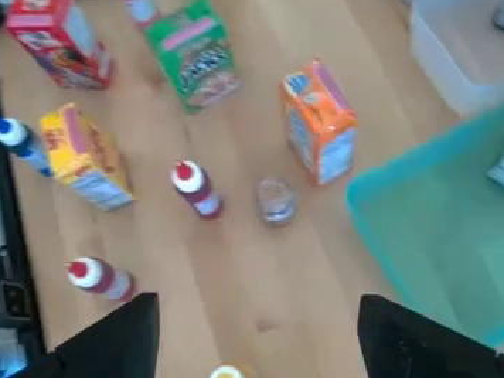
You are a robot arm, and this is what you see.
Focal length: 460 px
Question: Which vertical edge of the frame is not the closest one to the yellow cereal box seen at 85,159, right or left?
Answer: right

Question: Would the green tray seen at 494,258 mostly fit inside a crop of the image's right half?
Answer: yes

